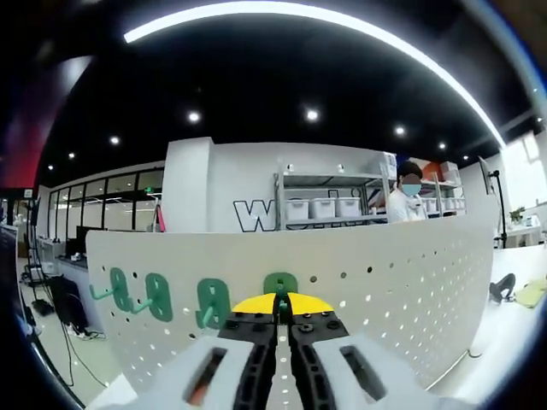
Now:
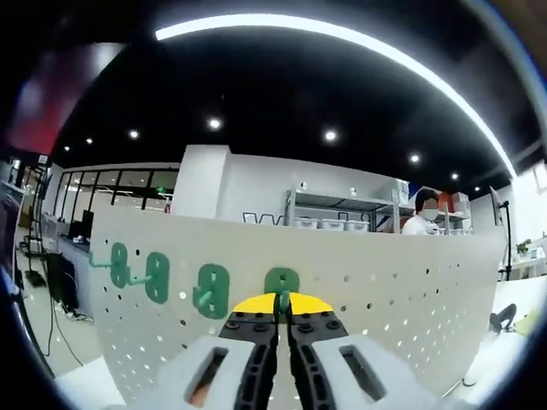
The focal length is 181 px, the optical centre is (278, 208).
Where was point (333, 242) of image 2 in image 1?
[327, 240]
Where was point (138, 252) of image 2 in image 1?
[135, 275]
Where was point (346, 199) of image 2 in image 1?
[334, 176]
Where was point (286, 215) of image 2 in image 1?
[277, 199]
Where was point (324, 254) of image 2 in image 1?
[318, 254]
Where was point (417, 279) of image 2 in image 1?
[413, 266]
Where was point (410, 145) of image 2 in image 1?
[395, 119]
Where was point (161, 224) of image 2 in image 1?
[154, 244]
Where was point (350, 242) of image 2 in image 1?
[344, 238]
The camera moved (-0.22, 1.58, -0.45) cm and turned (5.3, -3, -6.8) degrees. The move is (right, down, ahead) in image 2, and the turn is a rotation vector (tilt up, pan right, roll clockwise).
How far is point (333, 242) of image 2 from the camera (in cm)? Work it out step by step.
Same point in image 1: (327, 240)
Lens distortion: small
With the camera's turn undone = (327, 240) rotated by (-5.3, 3, 6.8) degrees = (333, 265)
Shift in y = 265 - 242 = 23 px
Pixels from centre = 265 - 208 = 57 px
Depth = (focal length * move down - pixels from centre * move ahead) / shift = (181 * 1.58 - 57 * (-0.45)) / 23 = (285.98 - (-25.65)) / 23 = 311.63 / 23 = 13.5 cm
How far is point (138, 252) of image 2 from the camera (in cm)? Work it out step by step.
Same point in image 1: (135, 275)
Lens distortion: too large to triangulate
Depth ≈ 12.0 cm
